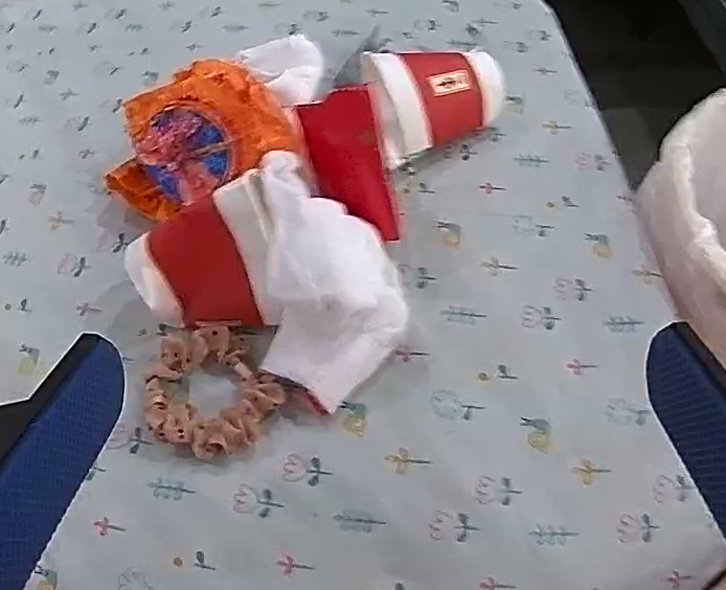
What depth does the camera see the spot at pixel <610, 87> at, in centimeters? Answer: 110.3 cm
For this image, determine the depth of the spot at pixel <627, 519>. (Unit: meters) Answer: 0.308 m
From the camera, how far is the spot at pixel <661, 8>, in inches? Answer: 46.2 in
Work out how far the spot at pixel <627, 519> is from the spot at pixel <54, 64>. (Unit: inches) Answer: 21.7 in
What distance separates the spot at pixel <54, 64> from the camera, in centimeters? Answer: 49.8 cm
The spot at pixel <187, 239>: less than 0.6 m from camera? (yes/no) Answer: Yes
